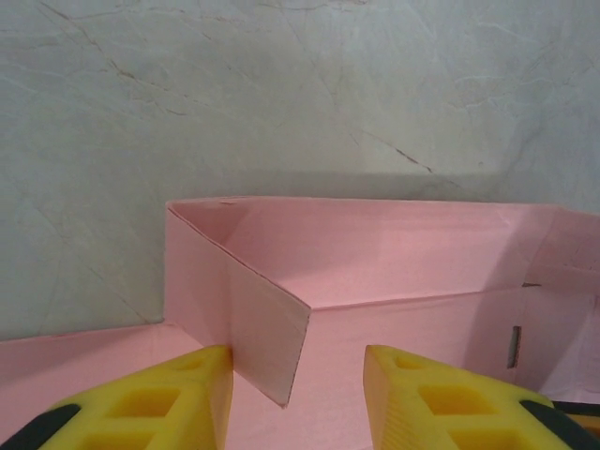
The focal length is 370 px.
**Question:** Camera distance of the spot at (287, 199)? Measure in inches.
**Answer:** 4.4 in

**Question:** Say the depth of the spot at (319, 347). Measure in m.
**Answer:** 0.128 m

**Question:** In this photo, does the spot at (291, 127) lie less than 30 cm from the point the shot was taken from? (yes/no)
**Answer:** yes

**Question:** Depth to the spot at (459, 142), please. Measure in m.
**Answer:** 0.137 m

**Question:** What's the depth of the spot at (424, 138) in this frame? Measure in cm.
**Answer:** 13.1 cm

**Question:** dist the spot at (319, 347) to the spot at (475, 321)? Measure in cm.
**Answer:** 7.0 cm

